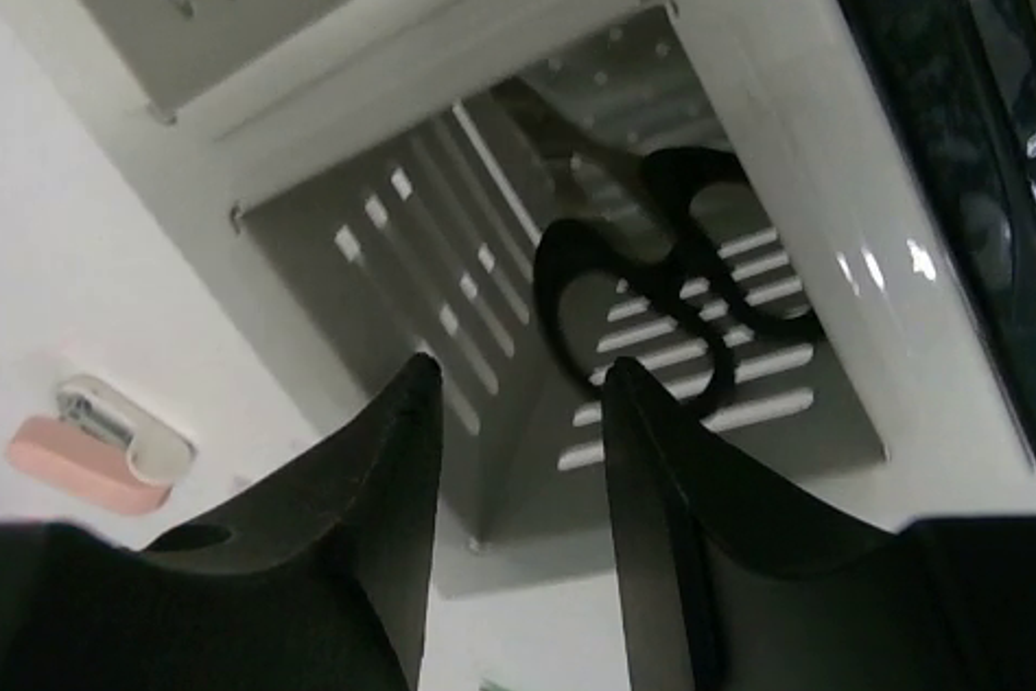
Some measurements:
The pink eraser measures 2 cm across.
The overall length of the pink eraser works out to 6 cm.
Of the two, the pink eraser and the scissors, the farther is the pink eraser.
